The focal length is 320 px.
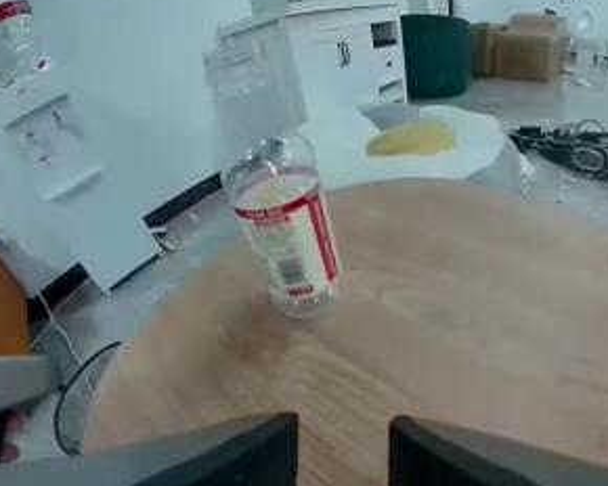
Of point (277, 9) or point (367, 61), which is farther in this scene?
point (367, 61)

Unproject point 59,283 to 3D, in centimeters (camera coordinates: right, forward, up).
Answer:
(-111.0, 126.2, -16.9)

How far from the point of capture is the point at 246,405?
202mm

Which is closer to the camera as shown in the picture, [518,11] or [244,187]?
[244,187]

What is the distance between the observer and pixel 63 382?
2.835ft

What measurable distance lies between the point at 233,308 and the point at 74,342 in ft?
3.65

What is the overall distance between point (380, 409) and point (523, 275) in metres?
0.16

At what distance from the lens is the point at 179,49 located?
53.54 inches

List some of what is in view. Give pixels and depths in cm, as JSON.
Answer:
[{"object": "bottle", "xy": [277, 227], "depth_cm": 20.0}]

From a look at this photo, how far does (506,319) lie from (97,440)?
1.071 ft

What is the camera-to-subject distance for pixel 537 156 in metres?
1.22

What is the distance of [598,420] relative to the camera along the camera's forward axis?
0.12 meters

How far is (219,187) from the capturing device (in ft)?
5.71

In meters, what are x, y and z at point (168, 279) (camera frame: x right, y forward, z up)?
(-0.516, 1.166, -0.135)

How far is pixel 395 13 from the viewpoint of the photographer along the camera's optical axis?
1.66m

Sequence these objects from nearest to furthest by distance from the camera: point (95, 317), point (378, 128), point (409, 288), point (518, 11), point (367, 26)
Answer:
point (409, 288) → point (95, 317) → point (378, 128) → point (367, 26) → point (518, 11)

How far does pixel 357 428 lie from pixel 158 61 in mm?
1652

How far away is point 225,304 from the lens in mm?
291
